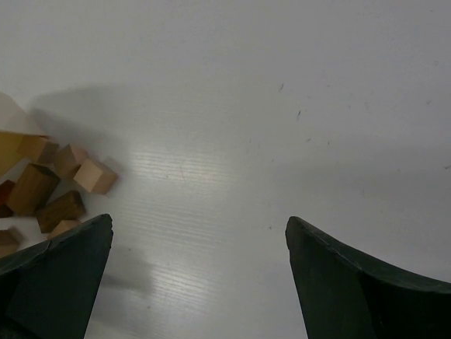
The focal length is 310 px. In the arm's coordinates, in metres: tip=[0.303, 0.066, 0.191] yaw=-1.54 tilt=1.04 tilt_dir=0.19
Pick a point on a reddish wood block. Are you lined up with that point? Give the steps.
Reddish wood block: at (95, 176)
Spot straight below the gripper: (251, 225)
Offset right in the picture ≈ -0.171 m
Offset up in the picture ≈ 0.055 m
Picture right, in the arm's axes = (cos(yaw), sin(yaw)) = (cos(-1.54), sin(-1.54)) = (0.031, -1.000)
Picture up, in the arm's axes = (-sin(yaw), cos(yaw)) = (1.000, 0.031)
Move = offset right × picture right + offset up × picture up = -0.171 × (0.031, -1.000) + 0.055 × (1.000, 0.031) = (0.050, 0.173) m
New position = tip + move = (0.303, 0.066) + (0.050, 0.173) = (0.353, 0.239) m
Distance to move = √(0.050² + 0.173²) = 0.180 m
Lined up (within 0.02 m)? 0.180 ≥ 0.02, so no
